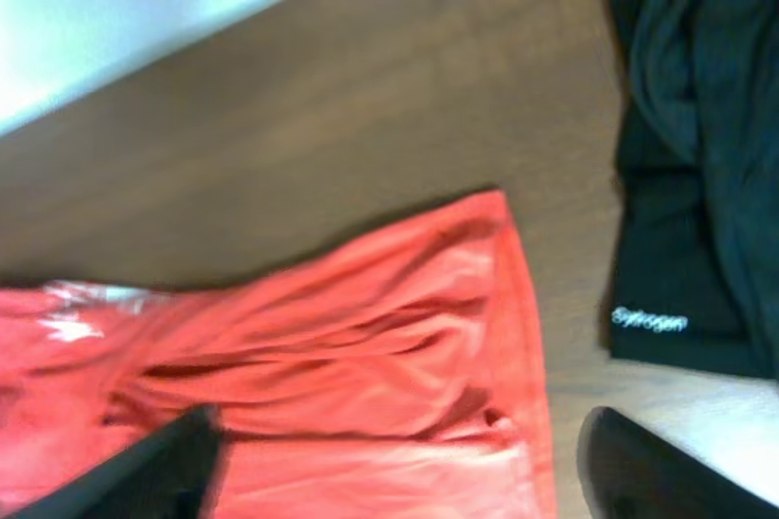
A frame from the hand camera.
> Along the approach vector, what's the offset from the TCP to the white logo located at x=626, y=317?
Something like 236 mm.
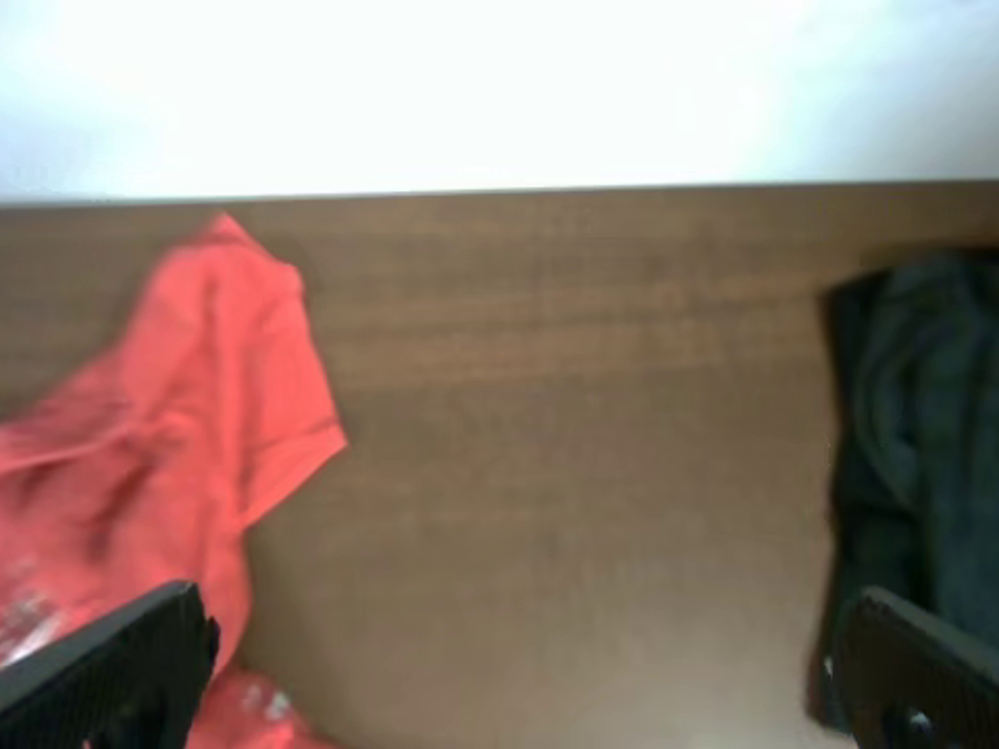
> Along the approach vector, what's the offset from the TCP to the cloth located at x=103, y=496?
Something like 247 mm.
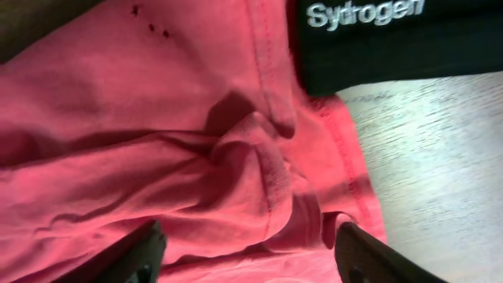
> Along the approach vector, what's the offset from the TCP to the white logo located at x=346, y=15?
Something like 50 mm.
